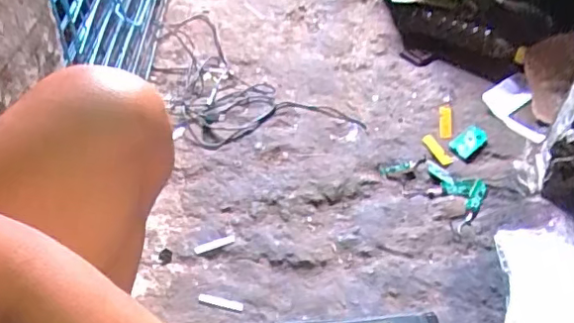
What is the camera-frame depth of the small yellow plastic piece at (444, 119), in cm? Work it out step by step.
Opposite edges: (445, 104), (445, 139)
Actual span parallel to the image plane: about 6.6 cm
Span in the image = 139 - 104 = 35 px
Focal length: about 560 px
Depth = focal length * actual span / span in the image = 560 * 6.6 / 35 = 105.6 cm
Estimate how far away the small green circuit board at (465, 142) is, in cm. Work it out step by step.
Opposite edges: (454, 153), (483, 129)
Actual span parallel to the image plane: about 7.0 cm
Span in the image = sqrt((483 - 454)^2 + (153 - 129)^2) = 38 px
Depth = focal length * actual span / span in the image = 560 * 7.0 / 38 = 103.2 cm
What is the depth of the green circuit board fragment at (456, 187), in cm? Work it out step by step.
Opposite edges: (426, 170), (487, 192)
Actual span parallel to the image plane: about 11.0 cm
Span in the image = sqrt((487 - 426)^2 + (192 - 170)^2) = 65 px
Depth = focal length * actual span / span in the image = 560 * 11.0 / 65 = 94.8 cm
